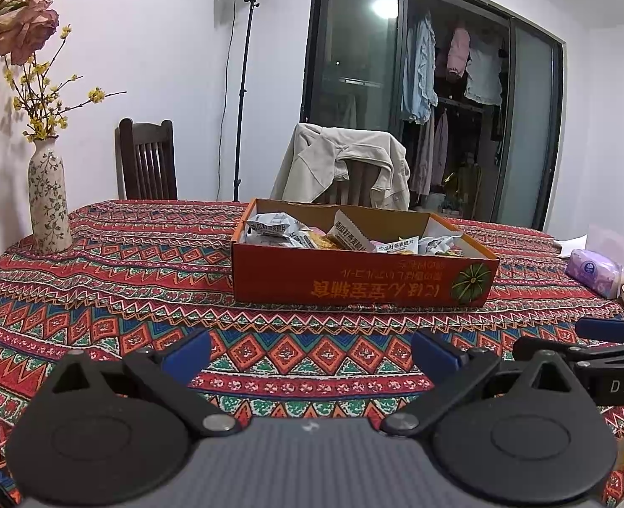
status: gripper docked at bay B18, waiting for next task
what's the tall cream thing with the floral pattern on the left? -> a vase
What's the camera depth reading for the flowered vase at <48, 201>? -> 36 cm
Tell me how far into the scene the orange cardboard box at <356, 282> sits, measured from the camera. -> 34 cm
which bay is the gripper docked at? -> it's docked at bay B18.
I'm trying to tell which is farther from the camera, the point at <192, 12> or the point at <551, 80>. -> the point at <551, 80>
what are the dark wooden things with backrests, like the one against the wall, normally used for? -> they're chairs, used for sitting on.
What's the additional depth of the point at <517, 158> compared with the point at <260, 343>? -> 190 cm
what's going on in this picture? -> a black gripper is facing a table with a patterned cloth, where an open red box full of small packets sits, with chairs and an open wardrobe behind it.
